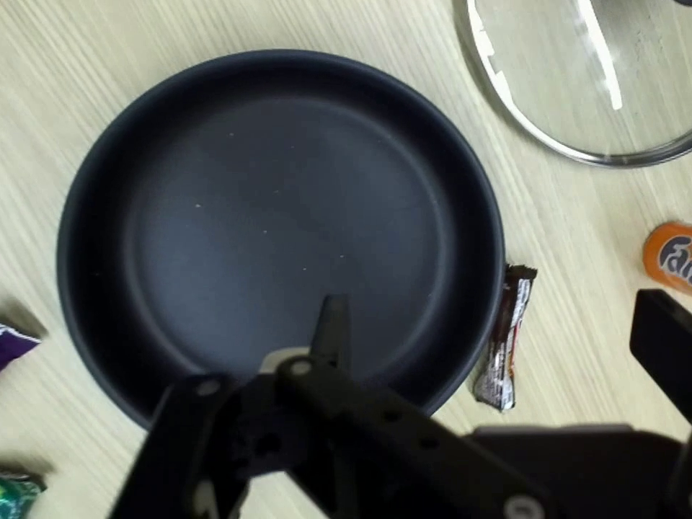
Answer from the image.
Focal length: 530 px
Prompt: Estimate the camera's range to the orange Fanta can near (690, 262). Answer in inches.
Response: About 14.9 inches from the camera.

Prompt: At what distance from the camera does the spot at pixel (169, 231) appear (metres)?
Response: It's about 0.378 metres away.

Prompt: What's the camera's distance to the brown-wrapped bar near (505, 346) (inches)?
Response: 16.2 inches or so.

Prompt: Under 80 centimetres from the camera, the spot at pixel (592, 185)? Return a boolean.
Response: True

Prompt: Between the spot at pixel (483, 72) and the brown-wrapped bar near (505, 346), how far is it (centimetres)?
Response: Best guess: 21.1 centimetres.

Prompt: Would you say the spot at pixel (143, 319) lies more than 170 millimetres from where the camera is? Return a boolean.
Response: True

